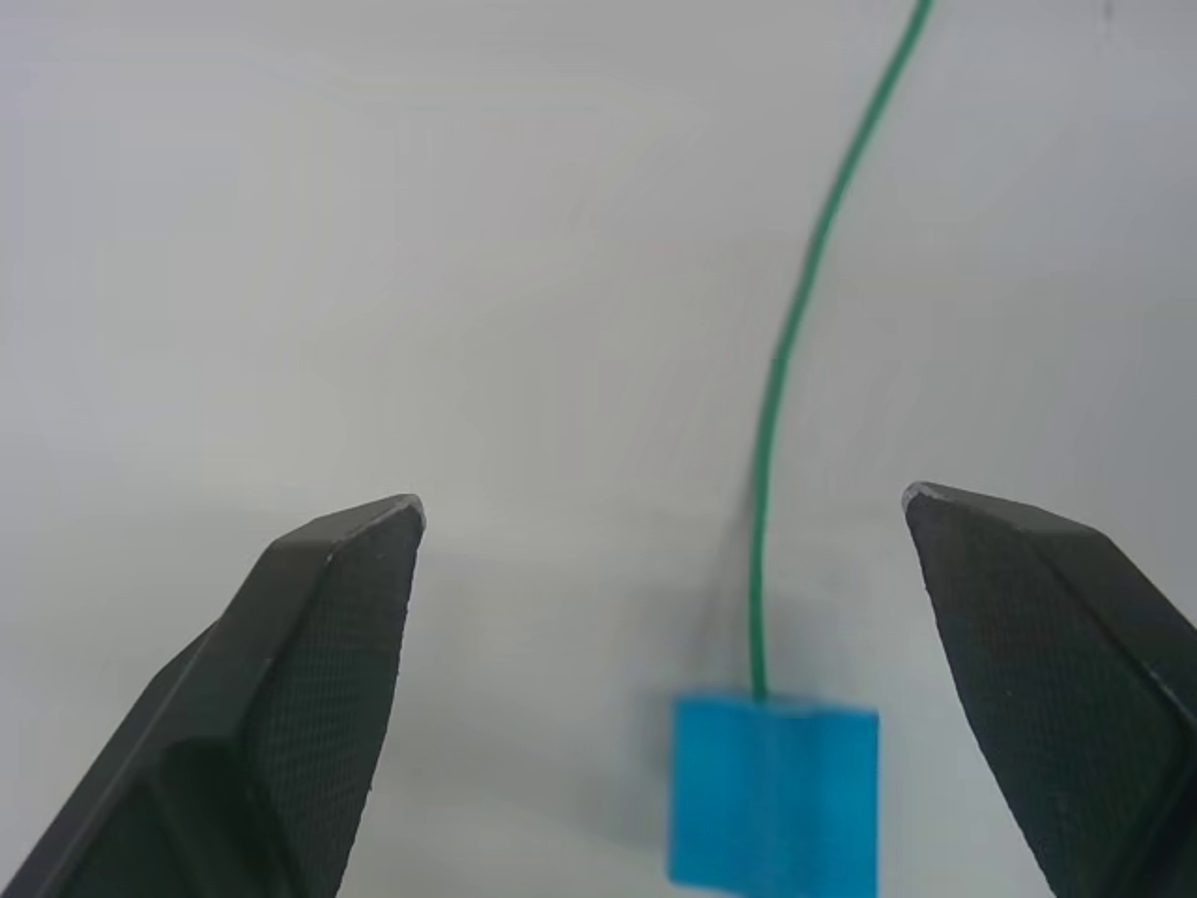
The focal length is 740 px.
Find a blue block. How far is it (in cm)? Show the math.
Pixel: (775, 777)
Opposite edges: (672, 794), (876, 797)
Span in the image = sqrt((876 - 672)^2 + (797 - 794)^2) = 204 px
Actual span: about 2.9 cm
Depth = focal length * actual span / span in the image = 740 * 2.9 / 204 = 10.5 cm
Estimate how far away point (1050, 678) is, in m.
0.070
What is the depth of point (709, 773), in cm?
10.7
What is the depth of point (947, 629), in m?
0.091
